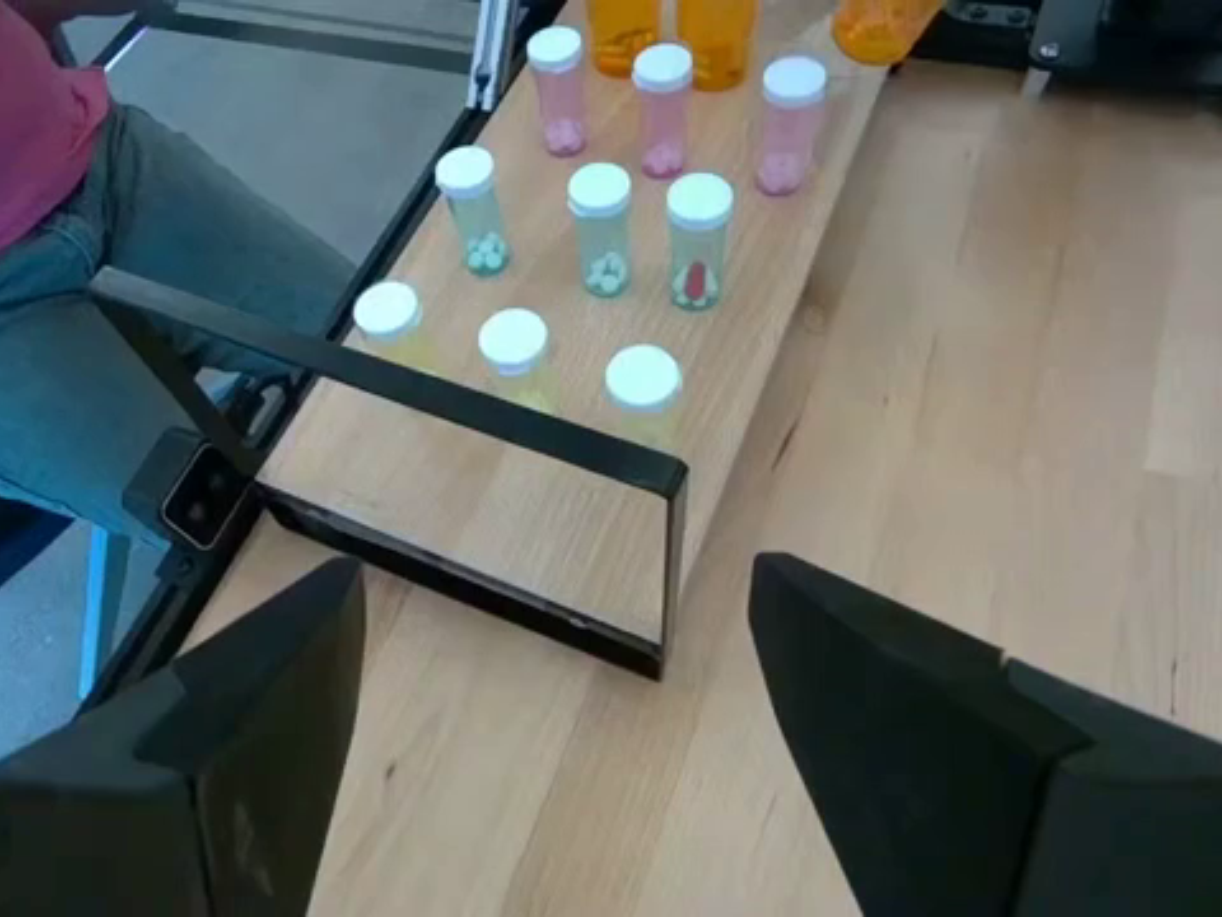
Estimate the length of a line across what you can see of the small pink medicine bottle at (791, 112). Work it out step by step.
Physical size ≈ 6.5 cm
Edge pixels: (787, 193), (795, 56)
Size in the image = √((795 − 787)² + (193 − 56)²) = 137 px
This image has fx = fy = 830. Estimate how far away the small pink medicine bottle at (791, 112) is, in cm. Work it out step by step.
Depth = focal length × physical size ÷ size in the image = 830 × 6.5 ÷ 137 = 39.4 cm
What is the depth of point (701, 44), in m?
0.44
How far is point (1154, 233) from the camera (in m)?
0.42
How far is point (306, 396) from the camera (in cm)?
42.0
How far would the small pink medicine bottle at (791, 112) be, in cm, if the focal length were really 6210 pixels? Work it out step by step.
Depth = focal length × physical size ÷ size in the image = 6210 × 6.5 ÷ 137 = 294.6 cm
